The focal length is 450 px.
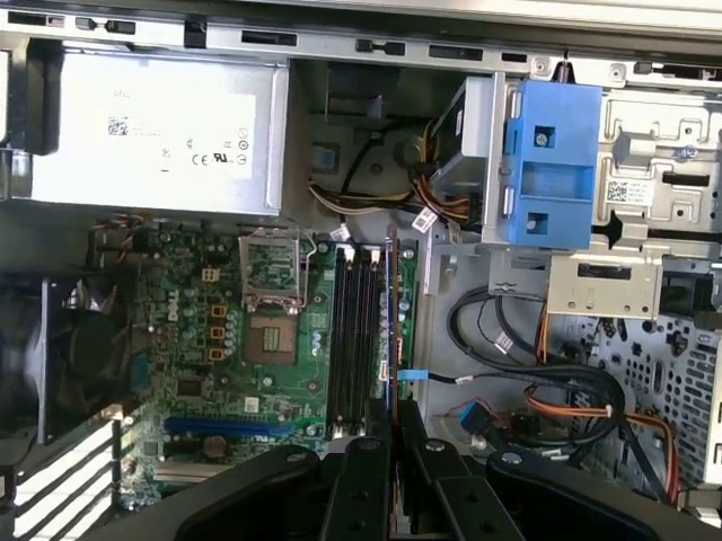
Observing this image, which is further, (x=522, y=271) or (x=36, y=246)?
(x=522, y=271)

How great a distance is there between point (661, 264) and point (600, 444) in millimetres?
182

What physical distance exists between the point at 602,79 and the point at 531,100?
0.130 feet

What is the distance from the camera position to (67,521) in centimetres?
32.1

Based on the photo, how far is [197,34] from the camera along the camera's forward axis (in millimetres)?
217

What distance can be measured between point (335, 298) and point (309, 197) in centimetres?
8.5

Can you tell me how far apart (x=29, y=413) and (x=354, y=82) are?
0.251 m

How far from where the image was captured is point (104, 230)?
0.311 m

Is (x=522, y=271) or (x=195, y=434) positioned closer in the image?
(x=522, y=271)

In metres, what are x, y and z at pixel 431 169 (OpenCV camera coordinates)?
(0.049, -0.074, 0.311)

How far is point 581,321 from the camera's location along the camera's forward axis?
0.394 meters

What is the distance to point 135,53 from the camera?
0.737ft

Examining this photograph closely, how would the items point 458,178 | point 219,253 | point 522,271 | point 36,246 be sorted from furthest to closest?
point 219,253 > point 522,271 > point 458,178 > point 36,246

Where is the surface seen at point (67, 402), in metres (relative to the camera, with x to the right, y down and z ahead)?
(-0.172, 0.074, 0.257)

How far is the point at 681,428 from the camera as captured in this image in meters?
0.265

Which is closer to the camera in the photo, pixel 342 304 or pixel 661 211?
pixel 661 211

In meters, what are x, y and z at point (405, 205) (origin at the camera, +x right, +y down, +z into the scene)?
(0.036, -0.059, 0.374)

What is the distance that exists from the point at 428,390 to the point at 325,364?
9.6cm

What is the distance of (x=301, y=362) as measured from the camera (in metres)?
0.382

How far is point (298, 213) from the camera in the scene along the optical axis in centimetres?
30.1

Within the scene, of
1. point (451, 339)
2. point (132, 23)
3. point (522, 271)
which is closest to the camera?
point (132, 23)

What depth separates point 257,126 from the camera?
0.753 ft

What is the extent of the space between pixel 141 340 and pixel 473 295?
0.286m
